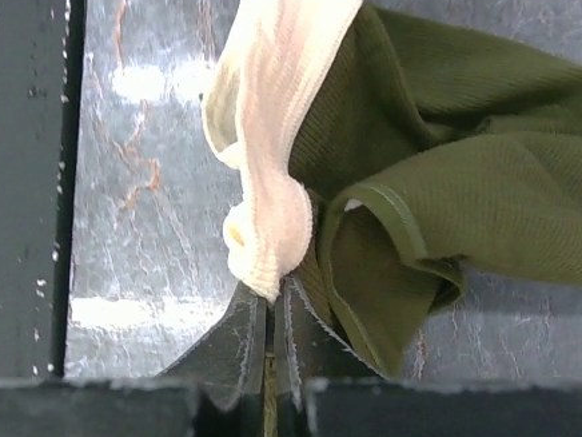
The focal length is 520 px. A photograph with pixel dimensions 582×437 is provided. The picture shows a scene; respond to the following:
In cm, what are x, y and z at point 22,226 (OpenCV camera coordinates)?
(-13.1, 0.4, 25.1)

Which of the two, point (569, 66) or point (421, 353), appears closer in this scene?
point (569, 66)

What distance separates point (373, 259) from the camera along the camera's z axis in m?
0.19

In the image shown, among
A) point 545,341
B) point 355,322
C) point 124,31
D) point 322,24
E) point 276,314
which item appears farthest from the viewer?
point 124,31

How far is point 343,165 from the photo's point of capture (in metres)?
0.20

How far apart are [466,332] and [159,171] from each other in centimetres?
15.6

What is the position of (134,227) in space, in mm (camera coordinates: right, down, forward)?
(-74, 4, 246)

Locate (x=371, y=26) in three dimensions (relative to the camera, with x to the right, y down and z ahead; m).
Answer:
(0.028, -0.067, 0.183)

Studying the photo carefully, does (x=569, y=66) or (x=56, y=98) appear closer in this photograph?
(x=569, y=66)

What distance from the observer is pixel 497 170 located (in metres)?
0.17

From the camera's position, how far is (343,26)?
0.16 m

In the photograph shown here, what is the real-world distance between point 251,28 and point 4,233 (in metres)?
0.18

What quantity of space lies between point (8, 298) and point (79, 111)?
9.8 cm

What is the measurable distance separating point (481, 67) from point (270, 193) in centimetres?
12.7

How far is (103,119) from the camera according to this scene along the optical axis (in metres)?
0.25

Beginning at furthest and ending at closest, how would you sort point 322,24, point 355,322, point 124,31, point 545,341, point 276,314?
point 124,31, point 545,341, point 355,322, point 322,24, point 276,314

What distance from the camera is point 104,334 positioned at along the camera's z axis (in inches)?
9.69

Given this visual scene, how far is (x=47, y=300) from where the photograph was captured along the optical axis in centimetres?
24.9

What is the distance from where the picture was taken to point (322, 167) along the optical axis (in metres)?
0.18

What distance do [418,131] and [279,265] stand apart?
10.8 cm

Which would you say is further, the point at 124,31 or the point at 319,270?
the point at 124,31

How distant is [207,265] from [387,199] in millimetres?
112

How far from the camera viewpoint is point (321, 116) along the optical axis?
0.573 feet
